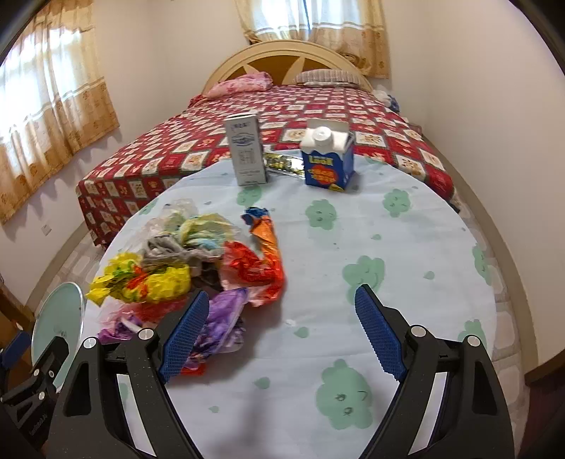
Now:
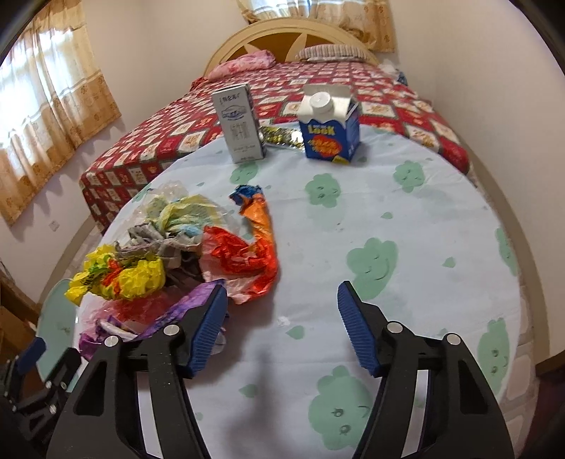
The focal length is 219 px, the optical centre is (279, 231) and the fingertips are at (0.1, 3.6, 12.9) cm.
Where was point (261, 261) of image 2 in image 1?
[273, 272]
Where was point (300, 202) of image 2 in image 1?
[301, 224]
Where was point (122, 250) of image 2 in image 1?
[149, 257]
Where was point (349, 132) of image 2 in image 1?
[345, 163]
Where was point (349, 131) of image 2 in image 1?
[345, 162]
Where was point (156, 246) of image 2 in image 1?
[184, 255]
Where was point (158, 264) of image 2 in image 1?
[186, 271]
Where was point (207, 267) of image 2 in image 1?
[225, 276]
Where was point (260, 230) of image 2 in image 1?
[268, 247]
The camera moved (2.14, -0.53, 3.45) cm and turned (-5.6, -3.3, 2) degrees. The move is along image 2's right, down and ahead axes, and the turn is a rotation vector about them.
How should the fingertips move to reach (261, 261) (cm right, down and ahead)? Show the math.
Same point in image 1: (273, 272)
Lens distortion: small
Without the rotation = (273, 272) rotated by (5.6, 3.3, -2) degrees = (287, 250)
Disparity in x = 287 - 261 = 26 px
Pixels from centre = 287 - 279 = 8 px
Depth = (focal length × move right - pixels from centre × move ahead) / disparity = (219 × 2.14 - 8 × 3.45) / 26 = (468.66 - 27.6) / 26 = 441.06 / 26 = 17.0 cm
Right of the camera = (x - centre x) × depth / focal length = (261 - 279) × 17.0 / 219 = -1.4 cm
Down from the camera = (y - centre y) × depth / focal length = (261 - 231) × 17.0 / 219 = 2.3 cm
Offset = (right, down, depth) - fingertips = (-1.4, 2.3, 17.0) - (0.1, 3.6, 12.9) = (-1.5, -1.3, 4.1) cm
Between the fingers? no
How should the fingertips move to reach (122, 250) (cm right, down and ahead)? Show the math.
Same point in image 1: (149, 257)
Lens distortion: too large to triangulate
Depth by eye ≈ 13.5 cm
Right of the camera ≈ -12.0 cm
Down from the camera ≈ 1.5 cm
Offset = (right, down, depth) - fingertips = (-12.0, 1.5, 13.5) - (0.1, 3.6, 12.9) = (-12.1, -2.1, 0.6) cm
Between the fingers? no
